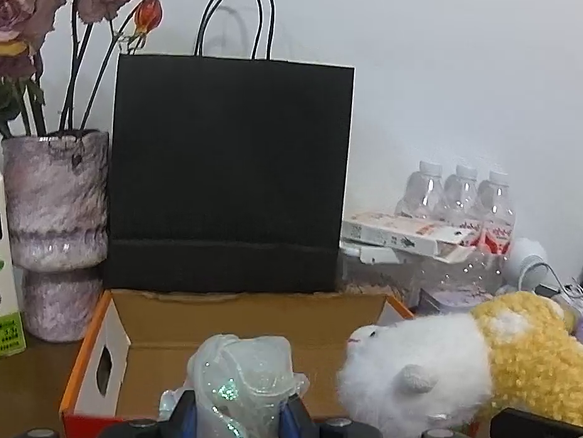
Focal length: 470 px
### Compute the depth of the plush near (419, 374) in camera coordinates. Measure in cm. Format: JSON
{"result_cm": 16.7}

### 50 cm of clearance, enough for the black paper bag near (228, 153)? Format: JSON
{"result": true}

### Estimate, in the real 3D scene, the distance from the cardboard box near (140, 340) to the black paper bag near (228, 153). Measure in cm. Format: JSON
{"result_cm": 22.9}

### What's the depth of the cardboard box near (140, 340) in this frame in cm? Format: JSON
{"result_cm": 52.5}

